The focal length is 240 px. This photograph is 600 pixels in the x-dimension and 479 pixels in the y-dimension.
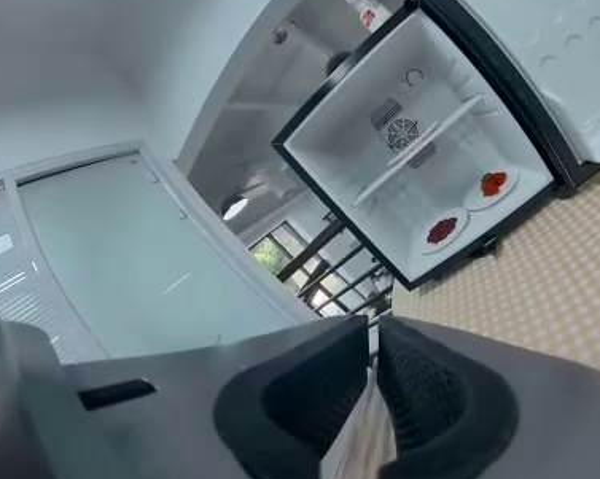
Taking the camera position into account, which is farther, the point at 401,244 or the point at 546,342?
the point at 401,244

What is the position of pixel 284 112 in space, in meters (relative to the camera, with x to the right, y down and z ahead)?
(-0.359, -2.137, 3.848)

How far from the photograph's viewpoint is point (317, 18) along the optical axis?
2729mm

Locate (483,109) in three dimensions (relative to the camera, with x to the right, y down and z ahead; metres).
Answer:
(0.367, -0.270, 0.354)

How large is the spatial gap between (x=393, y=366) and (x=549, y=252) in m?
0.406

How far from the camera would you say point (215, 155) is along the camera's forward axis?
12.881 ft

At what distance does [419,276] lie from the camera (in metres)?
0.501

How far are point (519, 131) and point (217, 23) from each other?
179.2 cm

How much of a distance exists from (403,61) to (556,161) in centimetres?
40.8

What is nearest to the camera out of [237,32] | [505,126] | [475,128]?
[505,126]

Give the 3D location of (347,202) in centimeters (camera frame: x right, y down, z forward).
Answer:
(10.3, -8.0, 51.8)

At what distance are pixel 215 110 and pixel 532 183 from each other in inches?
75.19

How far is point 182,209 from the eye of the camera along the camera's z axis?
1.771 m

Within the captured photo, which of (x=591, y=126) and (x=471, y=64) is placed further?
(x=471, y=64)

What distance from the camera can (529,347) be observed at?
21.8cm

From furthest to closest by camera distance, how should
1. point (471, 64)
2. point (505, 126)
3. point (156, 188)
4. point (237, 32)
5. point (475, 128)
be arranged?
1. point (156, 188)
2. point (237, 32)
3. point (475, 128)
4. point (505, 126)
5. point (471, 64)

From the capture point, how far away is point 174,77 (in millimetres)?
1568

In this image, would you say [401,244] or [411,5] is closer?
[411,5]

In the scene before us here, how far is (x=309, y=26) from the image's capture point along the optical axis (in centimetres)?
281.0

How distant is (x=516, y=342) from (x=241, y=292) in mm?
1647

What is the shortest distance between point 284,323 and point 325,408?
174.5 cm

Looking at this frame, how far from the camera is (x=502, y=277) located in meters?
0.339

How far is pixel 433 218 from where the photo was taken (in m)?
0.608
